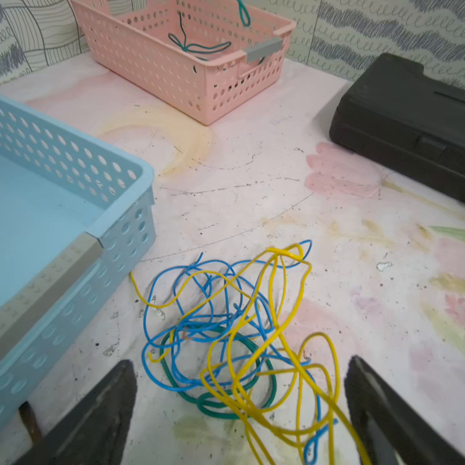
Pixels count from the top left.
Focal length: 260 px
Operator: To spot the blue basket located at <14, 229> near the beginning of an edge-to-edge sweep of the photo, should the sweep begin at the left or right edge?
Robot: left
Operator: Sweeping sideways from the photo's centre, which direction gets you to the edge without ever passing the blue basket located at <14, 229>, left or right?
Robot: right
